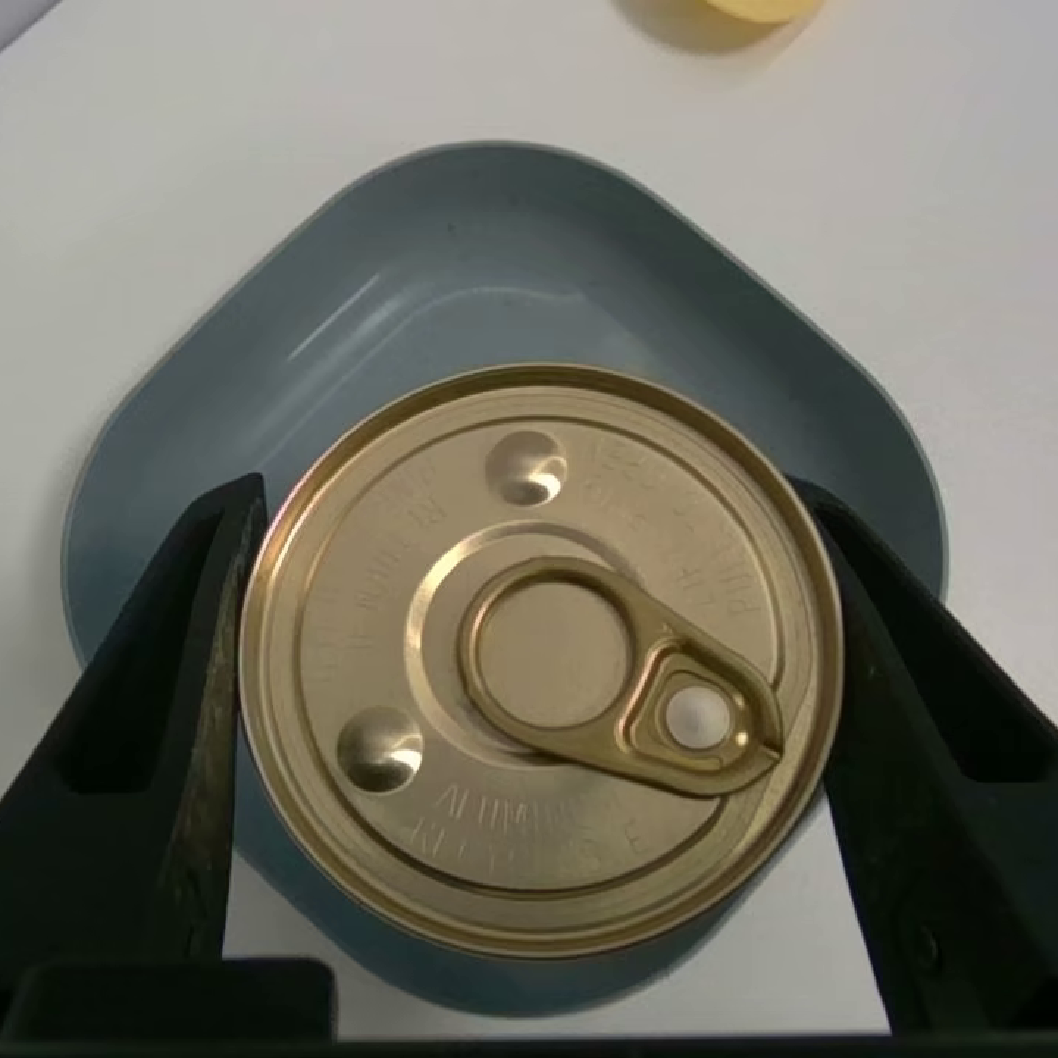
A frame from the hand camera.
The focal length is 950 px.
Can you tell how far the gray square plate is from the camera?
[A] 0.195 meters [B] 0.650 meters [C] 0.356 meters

A

